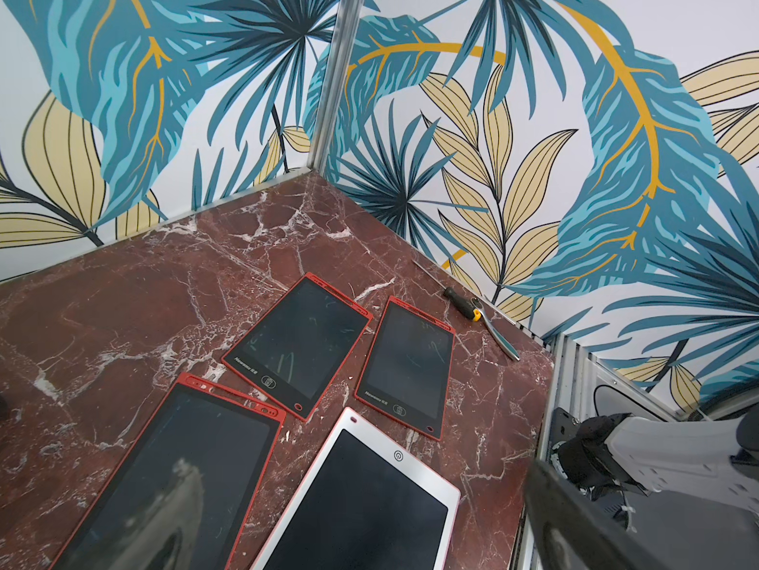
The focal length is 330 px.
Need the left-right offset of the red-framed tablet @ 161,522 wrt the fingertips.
left: 0.047 m
